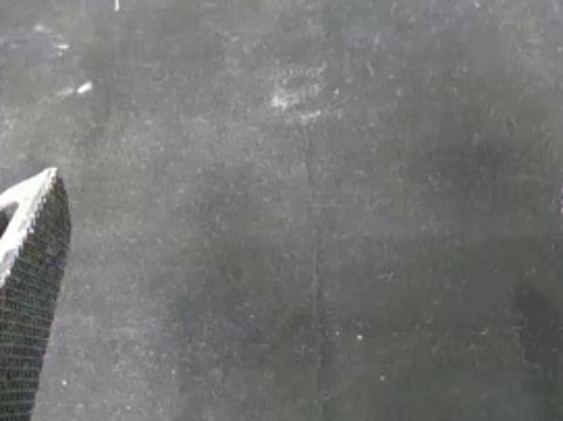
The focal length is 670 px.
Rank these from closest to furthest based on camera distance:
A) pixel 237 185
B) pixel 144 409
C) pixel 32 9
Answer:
1. pixel 144 409
2. pixel 237 185
3. pixel 32 9

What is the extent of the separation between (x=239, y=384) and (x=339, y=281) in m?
0.043

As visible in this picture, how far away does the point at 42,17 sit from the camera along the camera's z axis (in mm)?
239

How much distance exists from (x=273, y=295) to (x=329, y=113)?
0.065 meters

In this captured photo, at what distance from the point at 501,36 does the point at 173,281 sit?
141 millimetres

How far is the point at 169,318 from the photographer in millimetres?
202

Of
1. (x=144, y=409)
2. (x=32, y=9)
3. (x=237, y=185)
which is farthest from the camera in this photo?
(x=32, y=9)

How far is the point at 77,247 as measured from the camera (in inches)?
8.22

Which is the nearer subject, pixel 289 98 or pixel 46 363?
pixel 46 363

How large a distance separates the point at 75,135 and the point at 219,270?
68mm

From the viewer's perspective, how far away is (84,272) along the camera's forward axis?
0.207 m

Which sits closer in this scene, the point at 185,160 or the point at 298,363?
the point at 298,363

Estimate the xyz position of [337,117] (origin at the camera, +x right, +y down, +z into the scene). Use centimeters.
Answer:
(1.8, -3.1, 22.5)

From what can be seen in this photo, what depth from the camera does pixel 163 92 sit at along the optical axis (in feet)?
0.750

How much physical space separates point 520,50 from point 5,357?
0.202m

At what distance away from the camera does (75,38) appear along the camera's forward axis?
0.236 m

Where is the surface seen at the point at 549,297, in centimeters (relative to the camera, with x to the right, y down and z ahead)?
(8.0, 2.6, 20.4)

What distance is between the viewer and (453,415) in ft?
0.631

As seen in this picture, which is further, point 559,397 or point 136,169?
point 136,169

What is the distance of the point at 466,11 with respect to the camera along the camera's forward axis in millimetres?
240

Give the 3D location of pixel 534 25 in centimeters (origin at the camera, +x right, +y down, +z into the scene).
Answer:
(8.9, -6.5, 23.8)

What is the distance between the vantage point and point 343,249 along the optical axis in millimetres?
209
